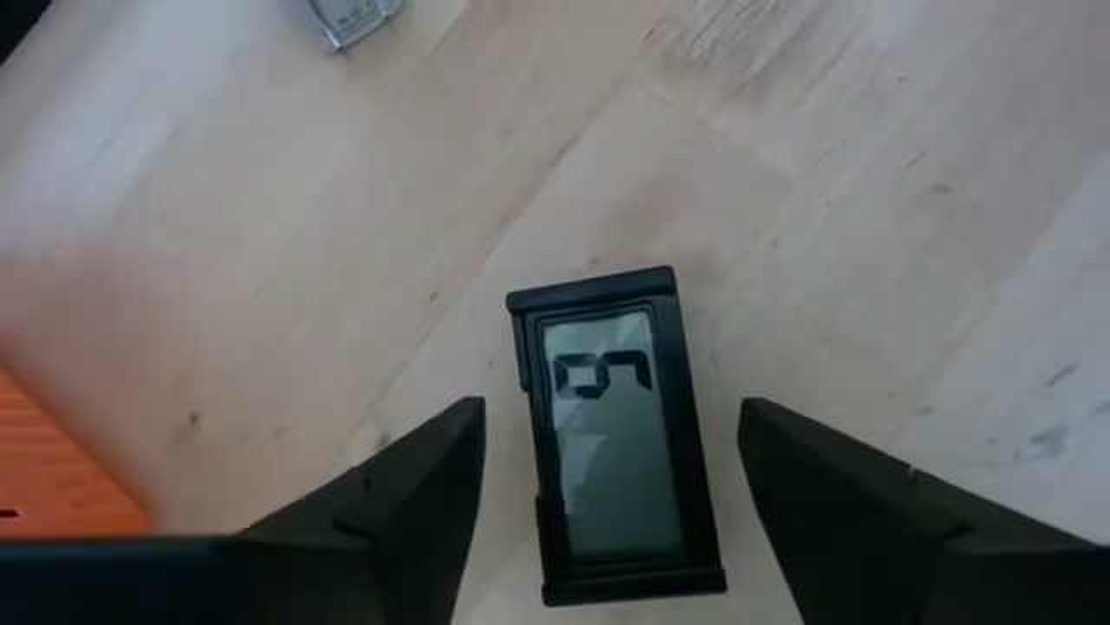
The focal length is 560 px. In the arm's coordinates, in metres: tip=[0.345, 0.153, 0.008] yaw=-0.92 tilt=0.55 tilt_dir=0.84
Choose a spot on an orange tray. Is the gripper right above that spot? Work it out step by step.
Orange tray: at (63, 502)
Where the gripper would land: (612, 416)
Gap right in the image ~ -0.118 m
Gap up in the image ~ -0.017 m
Image right, in the arm's axes = (cos(yaw), sin(yaw)) = (cos(-0.92), sin(-0.92)) = (0.606, -0.796)
Image up, in the arm's axes = (-sin(yaw), cos(yaw)) = (0.796, 0.606)
Move = gap right * image right + gap up * image up = -0.118 * (0.606, -0.796) + (-0.017) * (0.796, 0.606) = (-0.085, 0.084) m
Target = tip + move = (0.345, 0.153) + (-0.085, 0.084) = (0.260, 0.237) m
Length of the move = sqrt((-0.085)**2 + 0.084**2) = 0.120 m
Lined up (within 0.02 m)? 0.120 >= 0.02, so no
